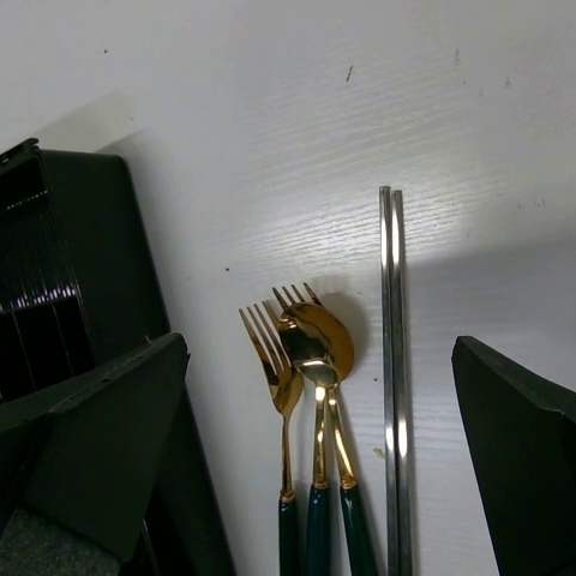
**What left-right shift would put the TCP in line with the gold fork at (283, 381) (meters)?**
Roughly 0.020 meters to the left for the gold fork at (283, 381).

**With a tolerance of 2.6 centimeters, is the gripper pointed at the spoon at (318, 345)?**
no

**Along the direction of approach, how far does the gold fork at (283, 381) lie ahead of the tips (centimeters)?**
The gold fork at (283, 381): 3.4 centimeters.

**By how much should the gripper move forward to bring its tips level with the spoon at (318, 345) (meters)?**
0.034 meters forward.

